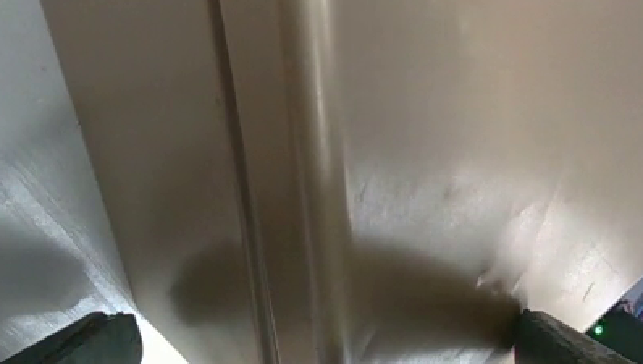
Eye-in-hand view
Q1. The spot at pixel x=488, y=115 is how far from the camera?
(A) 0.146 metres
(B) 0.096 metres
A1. B

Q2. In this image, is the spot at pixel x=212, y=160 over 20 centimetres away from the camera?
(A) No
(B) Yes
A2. A

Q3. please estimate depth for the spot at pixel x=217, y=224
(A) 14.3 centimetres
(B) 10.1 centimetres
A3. B

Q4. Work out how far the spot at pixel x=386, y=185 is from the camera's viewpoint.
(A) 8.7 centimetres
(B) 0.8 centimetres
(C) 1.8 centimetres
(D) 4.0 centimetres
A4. A

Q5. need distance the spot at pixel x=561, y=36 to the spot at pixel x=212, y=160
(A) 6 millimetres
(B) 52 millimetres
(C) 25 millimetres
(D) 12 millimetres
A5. B

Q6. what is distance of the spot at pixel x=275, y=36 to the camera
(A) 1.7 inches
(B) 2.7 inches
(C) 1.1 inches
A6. B

